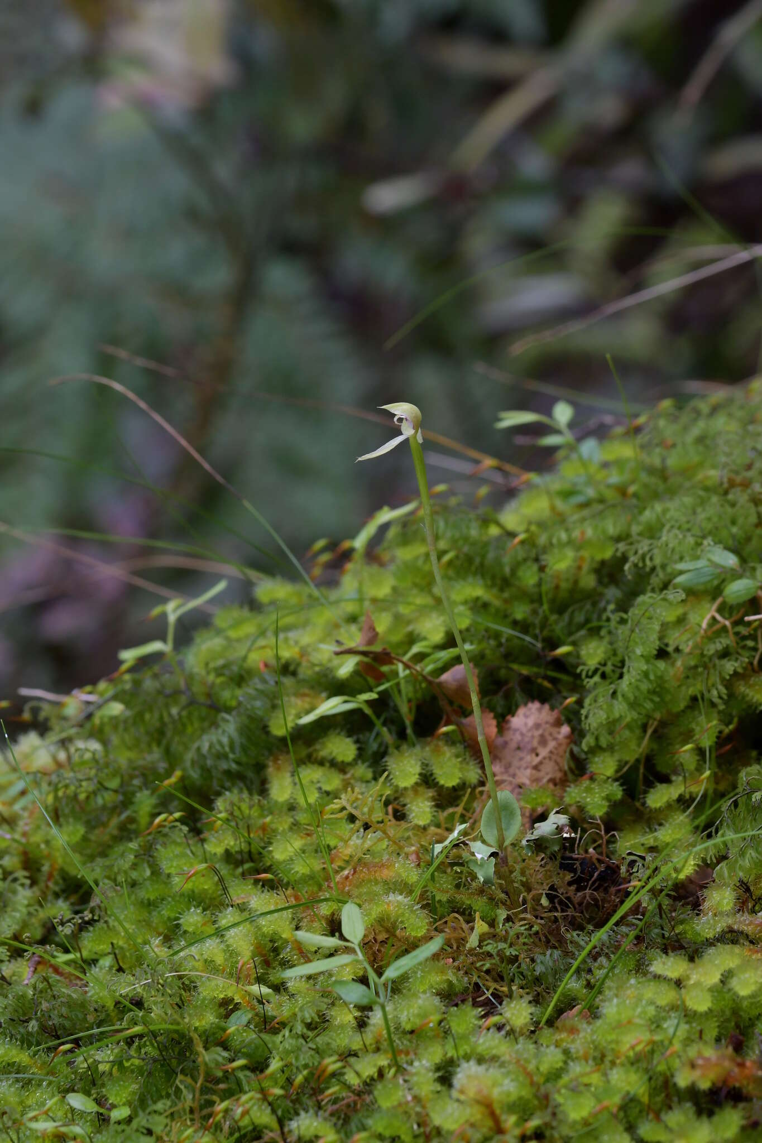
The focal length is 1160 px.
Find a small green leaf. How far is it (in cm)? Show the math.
Pixel: (319, 966)
Opposite edges: (281, 975), (356, 958)
Size in the image = sqrt((356 - 281)^2 + (975 - 958)^2) = 77 px
True size ≈ 1.4 cm
Depth = focal length * true size / size in the image = 1160 * 1.4 / 77 = 21.1 cm
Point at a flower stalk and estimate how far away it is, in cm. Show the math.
Pixel: (420, 463)
Opposite edges: (396, 401), (502, 850)
Size in the image = sqrt((502 - 396)^2 + (850 - 401)^2) = 461 px
True size ≈ 8.7 cm
Depth = focal length * true size / size in the image = 1160 * 8.7 / 461 = 21.9 cm
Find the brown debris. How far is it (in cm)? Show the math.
Pixel: (531, 750)
Opposite edges: (518, 797), (546, 703)
Size in the image = sqrt((546 - 518)^2 + (797 - 703)^2) = 98 px
True size ≈ 2.4 cm
Depth = focal length * true size / size in the image = 1160 * 2.4 / 98 = 28.4 cm
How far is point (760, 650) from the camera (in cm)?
27.0
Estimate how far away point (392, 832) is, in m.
0.263
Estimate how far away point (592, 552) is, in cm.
30.9
